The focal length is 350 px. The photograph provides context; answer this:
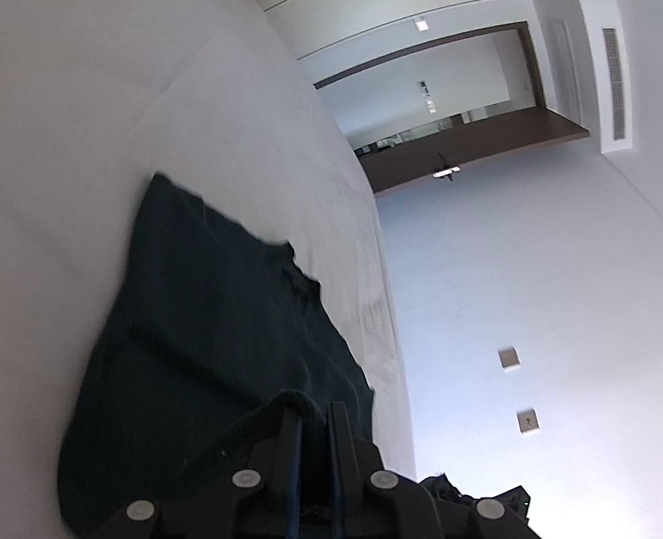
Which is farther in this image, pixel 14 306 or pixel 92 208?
pixel 92 208

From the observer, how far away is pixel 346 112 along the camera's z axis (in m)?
3.009

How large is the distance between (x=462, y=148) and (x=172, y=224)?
2450mm

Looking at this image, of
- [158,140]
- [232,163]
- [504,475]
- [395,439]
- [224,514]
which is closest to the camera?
[224,514]

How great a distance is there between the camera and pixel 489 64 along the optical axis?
8.839 feet

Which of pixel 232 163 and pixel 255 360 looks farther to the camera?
pixel 232 163

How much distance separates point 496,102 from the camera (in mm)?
3147

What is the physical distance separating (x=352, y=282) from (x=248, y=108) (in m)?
0.418

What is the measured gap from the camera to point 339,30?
6.461 feet

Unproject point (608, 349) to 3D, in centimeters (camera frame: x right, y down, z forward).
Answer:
(137.0, 32.8, 129.0)

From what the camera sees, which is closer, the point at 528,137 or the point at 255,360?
the point at 255,360

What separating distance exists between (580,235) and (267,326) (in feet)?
6.810

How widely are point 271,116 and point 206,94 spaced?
24.3 centimetres

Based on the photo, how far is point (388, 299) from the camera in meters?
1.018

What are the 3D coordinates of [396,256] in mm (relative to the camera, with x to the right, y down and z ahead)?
(419, -87, 2227)

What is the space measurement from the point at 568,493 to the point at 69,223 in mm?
1793

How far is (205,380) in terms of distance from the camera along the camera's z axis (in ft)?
0.860

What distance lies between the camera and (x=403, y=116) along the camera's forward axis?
318.6 cm

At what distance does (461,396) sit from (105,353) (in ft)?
5.493

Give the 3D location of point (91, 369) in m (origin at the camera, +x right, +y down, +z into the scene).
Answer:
(-0.152, 0.059, 0.177)

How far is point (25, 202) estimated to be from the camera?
0.172 metres

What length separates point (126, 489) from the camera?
15.7 cm

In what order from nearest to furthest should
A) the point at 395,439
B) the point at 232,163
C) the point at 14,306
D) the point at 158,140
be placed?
the point at 14,306 < the point at 158,140 < the point at 232,163 < the point at 395,439
